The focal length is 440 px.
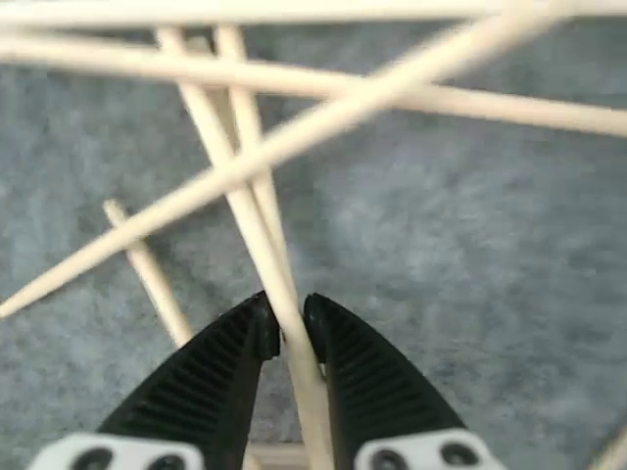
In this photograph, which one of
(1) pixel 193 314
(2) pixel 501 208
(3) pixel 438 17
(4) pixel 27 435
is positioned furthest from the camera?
(4) pixel 27 435

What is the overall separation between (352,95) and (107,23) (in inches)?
2.44

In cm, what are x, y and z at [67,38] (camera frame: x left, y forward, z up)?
(6.4, 11.0, 4.9)

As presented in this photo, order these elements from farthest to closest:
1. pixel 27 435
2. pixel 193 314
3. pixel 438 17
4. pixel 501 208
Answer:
pixel 27 435 → pixel 193 314 → pixel 501 208 → pixel 438 17

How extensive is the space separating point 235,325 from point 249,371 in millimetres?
15

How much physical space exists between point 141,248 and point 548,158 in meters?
0.117

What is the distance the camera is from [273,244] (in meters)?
0.119

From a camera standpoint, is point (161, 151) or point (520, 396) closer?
point (161, 151)

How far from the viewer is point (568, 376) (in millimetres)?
147

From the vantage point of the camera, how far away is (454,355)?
14.7 cm

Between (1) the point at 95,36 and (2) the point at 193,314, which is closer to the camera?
(1) the point at 95,36

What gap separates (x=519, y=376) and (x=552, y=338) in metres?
0.018

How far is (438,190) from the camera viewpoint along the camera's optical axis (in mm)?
120

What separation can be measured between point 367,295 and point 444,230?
0.031 meters

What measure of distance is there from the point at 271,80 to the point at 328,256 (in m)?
0.053

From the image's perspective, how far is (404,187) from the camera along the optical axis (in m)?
0.121

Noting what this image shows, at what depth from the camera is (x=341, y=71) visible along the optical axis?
0.108m

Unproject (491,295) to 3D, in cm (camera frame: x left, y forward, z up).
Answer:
(-5.1, 13.5, -1.8)

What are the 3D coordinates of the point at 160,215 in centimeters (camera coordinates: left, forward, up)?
(4.6, 12.6, 0.6)

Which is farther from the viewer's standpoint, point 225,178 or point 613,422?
point 613,422

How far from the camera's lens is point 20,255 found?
5.59 inches

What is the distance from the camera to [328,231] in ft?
0.424

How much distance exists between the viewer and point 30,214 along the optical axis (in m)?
0.135
